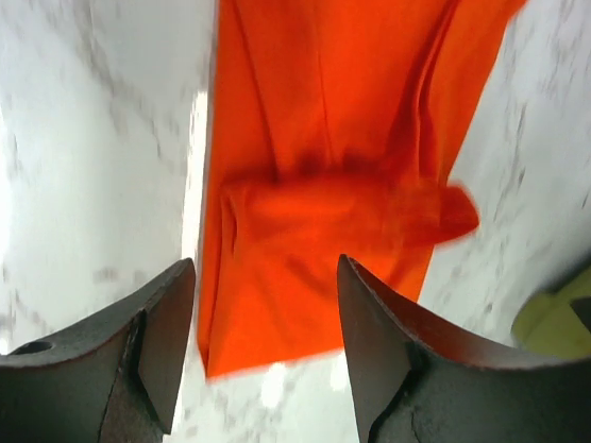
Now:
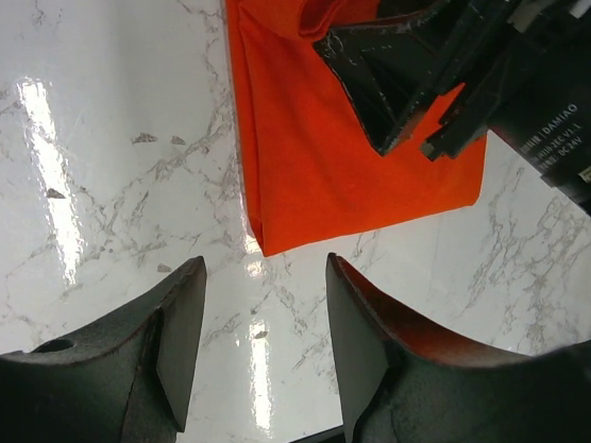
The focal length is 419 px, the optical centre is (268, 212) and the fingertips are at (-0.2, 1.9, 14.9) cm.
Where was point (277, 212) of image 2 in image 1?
[225, 340]
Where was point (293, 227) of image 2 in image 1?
[238, 354]
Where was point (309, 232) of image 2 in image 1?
[252, 359]
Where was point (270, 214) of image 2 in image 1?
[218, 341]
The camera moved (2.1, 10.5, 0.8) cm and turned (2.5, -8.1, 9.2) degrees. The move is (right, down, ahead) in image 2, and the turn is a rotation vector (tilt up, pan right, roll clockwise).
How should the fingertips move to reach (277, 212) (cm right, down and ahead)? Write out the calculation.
In image 1: (225, 340)
Lens distortion: small
Without the rotation = (225, 340) rotated by (-2.5, 8.1, -9.2) degrees = (307, 361)
Parallax in y = 361 - 212 = 149 px
Pixels from centre = 361 - 212 = 149 px
Depth = (focal length · move down - pixels from centre · move ahead) / parallax = (419 · 10.5 - 149 · 0.8) / 149 = (4399.5 - 119.2) / 149 = 4280.3 / 149 = 28.7 cm
Right of the camera = (x - centre x) · depth / focal length = (277 - 268) · 28.7 / 419 = 0.6 cm
Down from the camera = (y - centre y) · depth / focal length = (212 - 212) · 28.7 / 419 = 0.0 cm
Offset = (right, down, depth) - fingertips = (0.6, 0.0, 28.7) - (-0.2, 1.9, 14.9) = (0.8, -1.9, 13.8) cm
Is that point where the fingertips would close? no
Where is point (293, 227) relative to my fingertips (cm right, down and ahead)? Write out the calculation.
In image 1: (238, 354)
Lens distortion: small
Without the rotation = (238, 354) rotated by (-2.5, 8.1, -9.2) degrees = (322, 373)
Parallax in y = 373 - 227 = 146 px
Pixels from centre = 373 - 212 = 161 px
Depth = (focal length · move down - pixels from centre · move ahead) / parallax = (419 · 10.5 - 161 · 0.8) / 146 = (4399.5 - 128.8) / 146 = 4270.7 / 146 = 29.3 cm
Right of the camera = (x - centre x) · depth / focal length = (293 - 268) · 29.3 / 419 = 1.7 cm
Down from the camera = (y - centre y) · depth / focal length = (227 - 212) · 29.3 / 419 = 1.0 cm
Offset = (right, down, depth) - fingertips = (1.7, 1.0, 29.3) - (-0.2, 1.9, 14.9) = (1.9, -0.9, 14.4) cm
Is that point where the fingertips would close? no
